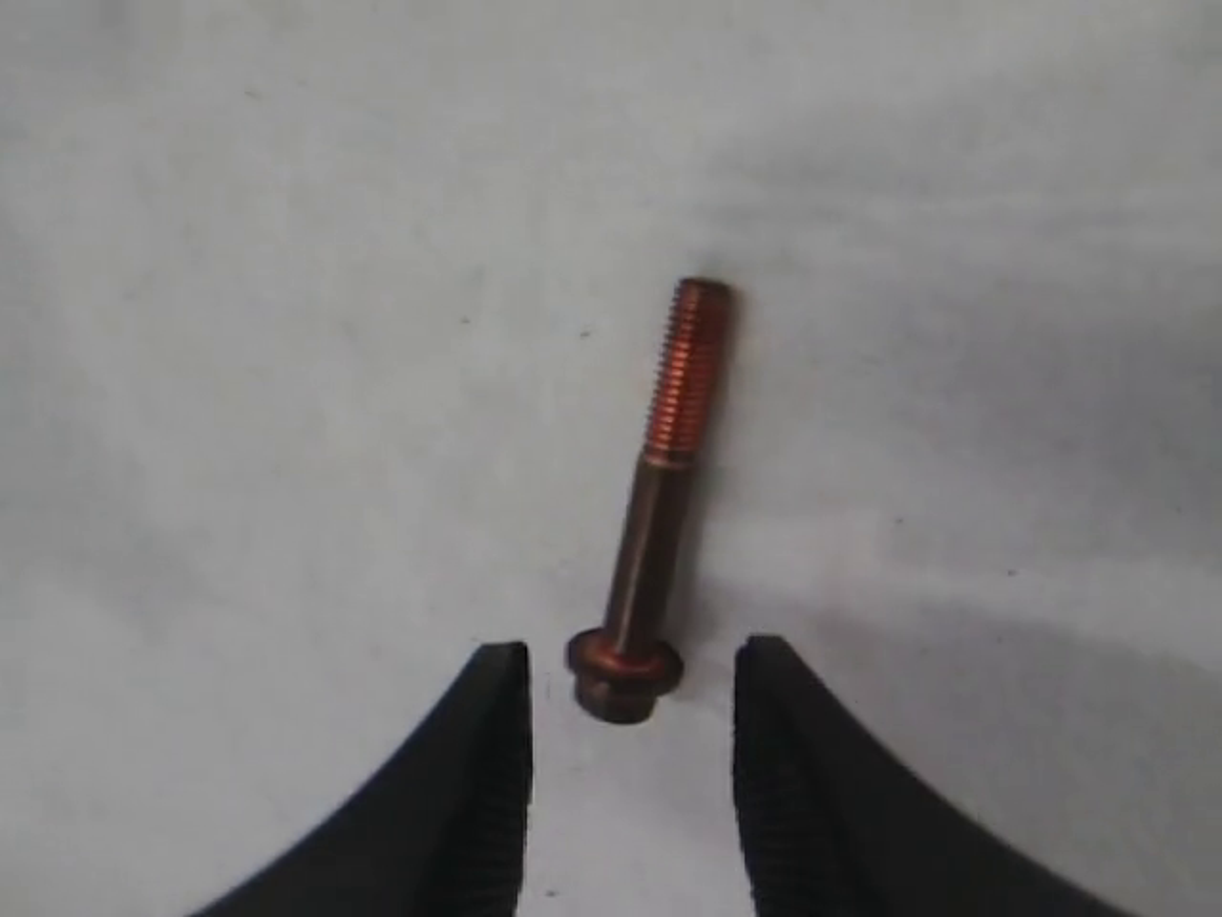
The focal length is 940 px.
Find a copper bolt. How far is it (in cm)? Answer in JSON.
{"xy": [659, 486], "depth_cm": 14.5}
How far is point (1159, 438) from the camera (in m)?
0.128
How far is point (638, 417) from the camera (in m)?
0.153
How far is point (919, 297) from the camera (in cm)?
13.4
